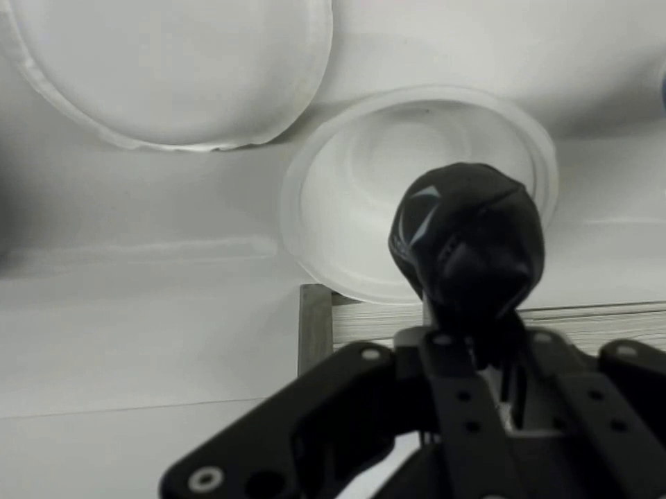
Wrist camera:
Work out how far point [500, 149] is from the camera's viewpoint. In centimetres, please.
~28.0 centimetres
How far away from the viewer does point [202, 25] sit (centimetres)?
~23.0 centimetres
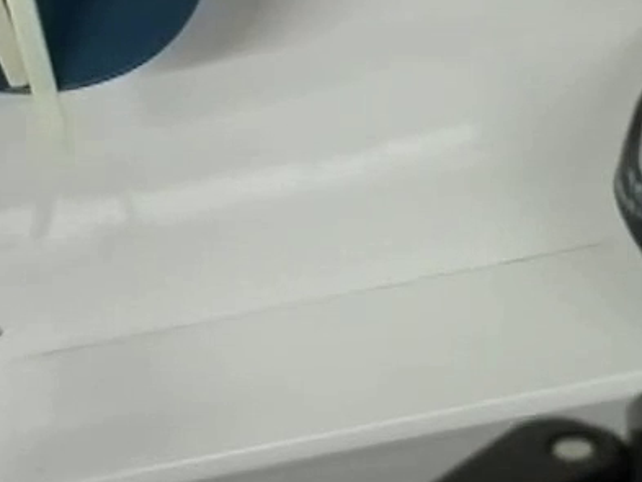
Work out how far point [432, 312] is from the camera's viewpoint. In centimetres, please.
~74.2 centimetres
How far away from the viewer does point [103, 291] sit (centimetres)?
~76.3 centimetres
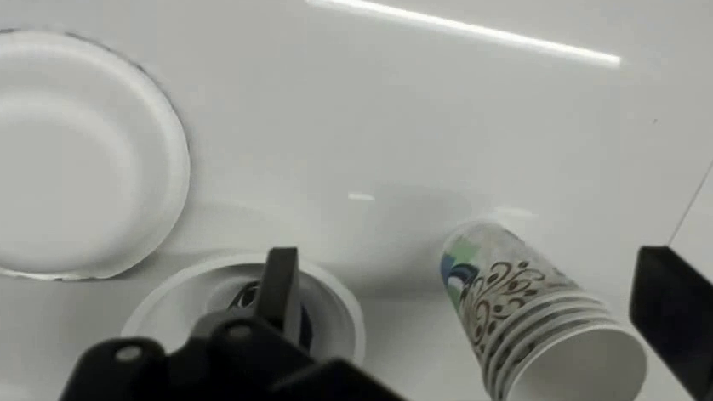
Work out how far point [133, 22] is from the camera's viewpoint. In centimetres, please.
~33.0 centimetres
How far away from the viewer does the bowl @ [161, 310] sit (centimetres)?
~39.7 centimetres
